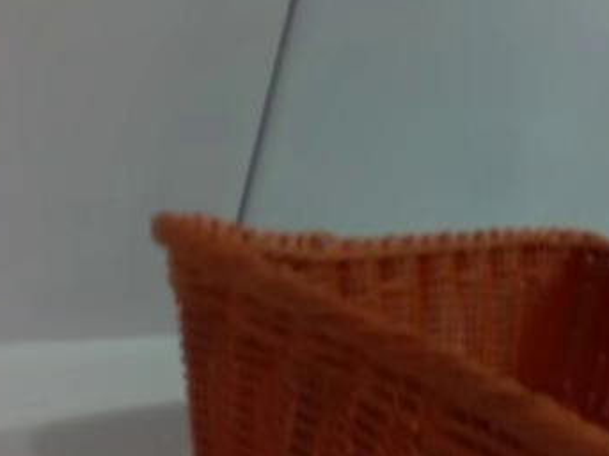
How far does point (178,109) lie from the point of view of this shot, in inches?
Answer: 21.2
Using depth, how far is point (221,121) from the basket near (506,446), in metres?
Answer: 0.312
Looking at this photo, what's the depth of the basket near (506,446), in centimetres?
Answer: 28.2
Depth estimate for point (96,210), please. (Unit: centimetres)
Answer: 52.9
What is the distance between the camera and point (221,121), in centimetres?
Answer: 55.8
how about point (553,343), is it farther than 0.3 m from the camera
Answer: yes
